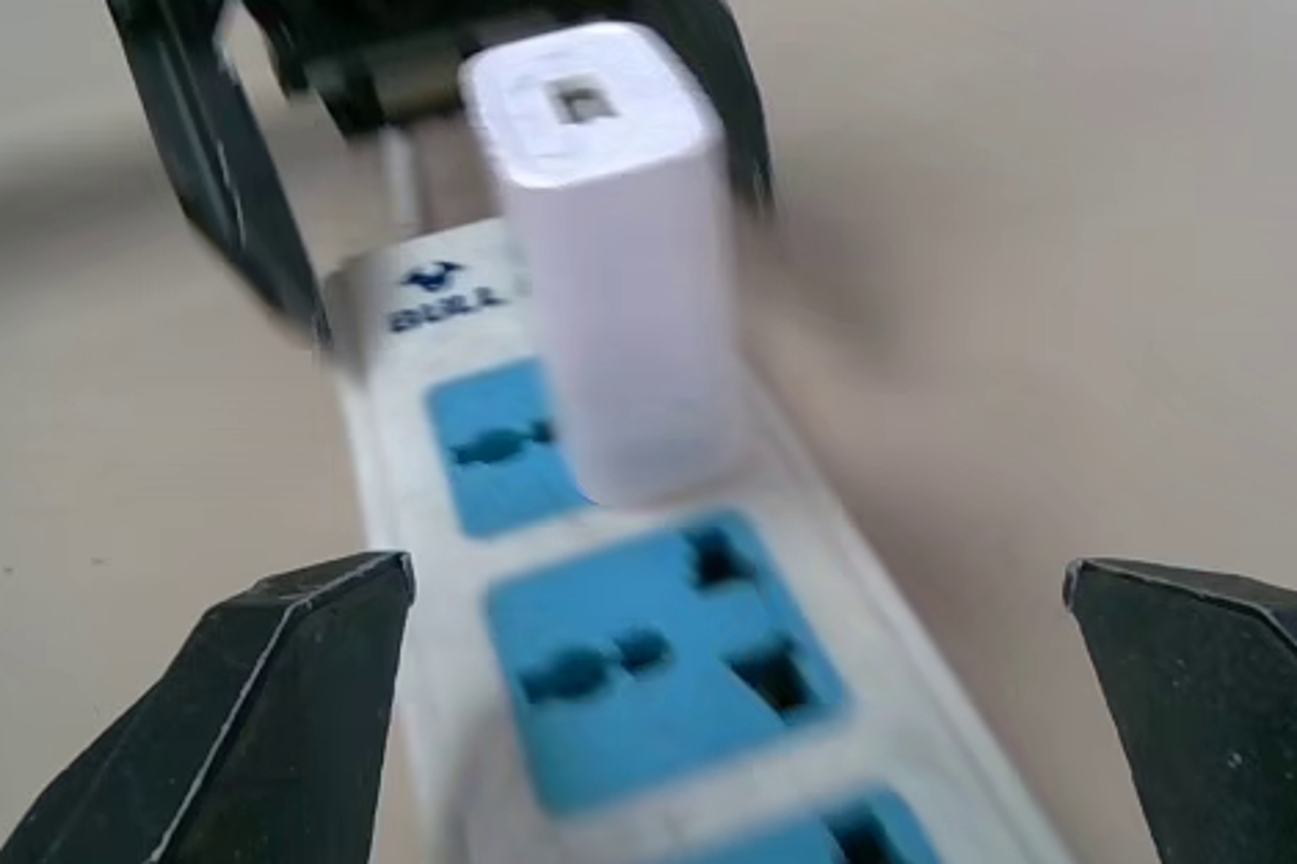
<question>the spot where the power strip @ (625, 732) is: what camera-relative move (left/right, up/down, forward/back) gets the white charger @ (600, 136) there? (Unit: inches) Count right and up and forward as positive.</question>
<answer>+0.1, -2.5, +0.3</answer>
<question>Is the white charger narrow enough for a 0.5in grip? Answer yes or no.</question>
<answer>No</answer>
